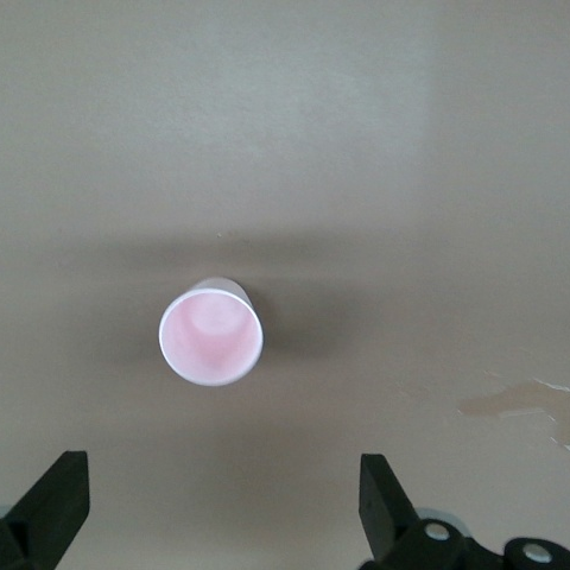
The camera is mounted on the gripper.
1. Find: distance between gripper tips and the pink cup near (210, 329).
A: 10.2 in
B: 14.6 in
A: 10.2 in
